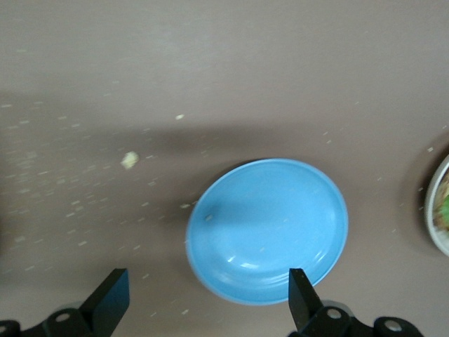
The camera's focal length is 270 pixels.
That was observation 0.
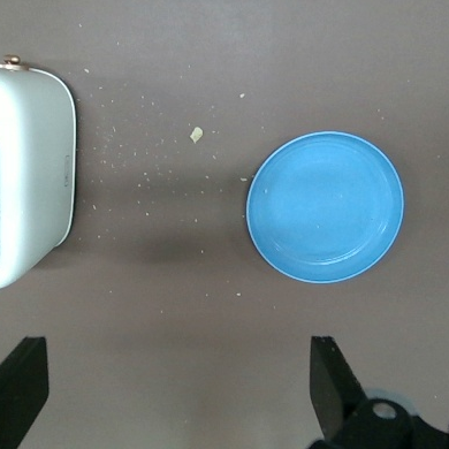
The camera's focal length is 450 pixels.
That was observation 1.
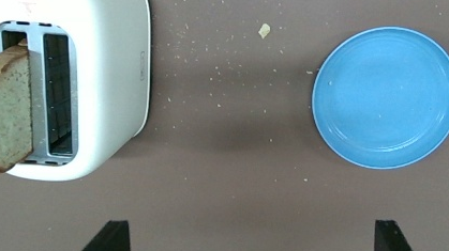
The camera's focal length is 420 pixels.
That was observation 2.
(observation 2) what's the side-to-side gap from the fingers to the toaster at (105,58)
Left: 17.0 cm.

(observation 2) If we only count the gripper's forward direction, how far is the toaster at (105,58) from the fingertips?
26.7 cm.

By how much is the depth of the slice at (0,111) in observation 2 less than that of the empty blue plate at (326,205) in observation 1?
20.5 cm.

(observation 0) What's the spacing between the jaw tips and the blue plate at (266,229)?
19.5 cm.

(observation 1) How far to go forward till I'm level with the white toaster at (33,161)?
27.9 cm.

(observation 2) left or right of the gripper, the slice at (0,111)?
Left.

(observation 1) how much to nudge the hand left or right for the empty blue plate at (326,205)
Right: 16.2 cm.

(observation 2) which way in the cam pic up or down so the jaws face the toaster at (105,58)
Up.

